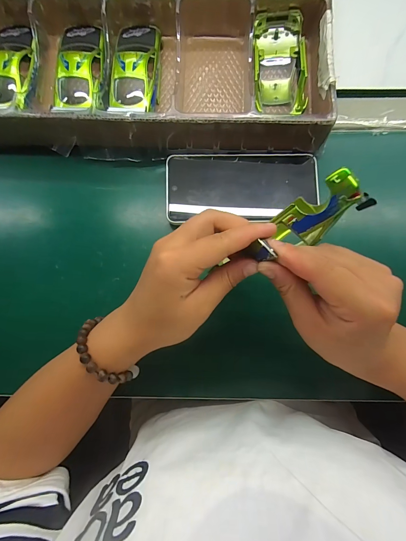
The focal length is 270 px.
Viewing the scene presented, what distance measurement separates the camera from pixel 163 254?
176mm

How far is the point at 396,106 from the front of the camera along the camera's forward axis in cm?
32.3

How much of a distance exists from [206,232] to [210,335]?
16.0 cm

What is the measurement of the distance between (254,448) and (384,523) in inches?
3.21

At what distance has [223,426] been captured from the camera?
239 millimetres

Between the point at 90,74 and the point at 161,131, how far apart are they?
0.344 feet

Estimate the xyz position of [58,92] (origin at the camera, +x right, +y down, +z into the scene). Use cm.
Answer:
(-15.9, -19.6, 29.9)

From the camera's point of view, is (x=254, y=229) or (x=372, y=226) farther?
(x=372, y=226)

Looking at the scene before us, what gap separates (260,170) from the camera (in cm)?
30.2

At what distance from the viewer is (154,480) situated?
7.55 inches

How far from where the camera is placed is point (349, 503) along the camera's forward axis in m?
0.16

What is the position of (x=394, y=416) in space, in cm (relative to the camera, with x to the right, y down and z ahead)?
(26.3, 20.1, 37.4)

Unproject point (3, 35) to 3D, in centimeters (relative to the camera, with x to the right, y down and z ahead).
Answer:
(-23.0, -27.1, 31.4)

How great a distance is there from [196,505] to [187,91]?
0.39m

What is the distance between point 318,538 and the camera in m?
0.15

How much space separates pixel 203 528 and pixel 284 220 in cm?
20.1

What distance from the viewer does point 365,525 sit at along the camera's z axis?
148 mm

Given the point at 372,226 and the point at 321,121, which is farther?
the point at 372,226

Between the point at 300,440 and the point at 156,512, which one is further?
the point at 300,440

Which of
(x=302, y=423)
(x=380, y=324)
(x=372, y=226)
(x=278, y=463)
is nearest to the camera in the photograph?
(x=380, y=324)

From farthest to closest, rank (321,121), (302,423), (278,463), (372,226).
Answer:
1. (372,226)
2. (321,121)
3. (302,423)
4. (278,463)

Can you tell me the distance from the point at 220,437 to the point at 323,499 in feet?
0.28

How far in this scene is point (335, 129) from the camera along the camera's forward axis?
0.32m
